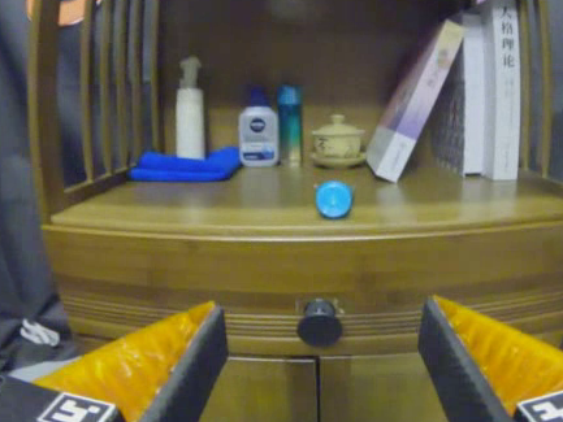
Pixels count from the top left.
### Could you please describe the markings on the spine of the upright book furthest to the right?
It has dark Chinese characters printed vertically on a white spine.

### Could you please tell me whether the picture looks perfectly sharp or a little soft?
The picture looks a little soft and slightly blurry.

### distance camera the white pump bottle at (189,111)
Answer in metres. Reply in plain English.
Depth: 0.636 m.

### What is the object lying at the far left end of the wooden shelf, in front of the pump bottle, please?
It is a folded blue cloth.

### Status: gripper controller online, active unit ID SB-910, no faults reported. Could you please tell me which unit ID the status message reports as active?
SB-910

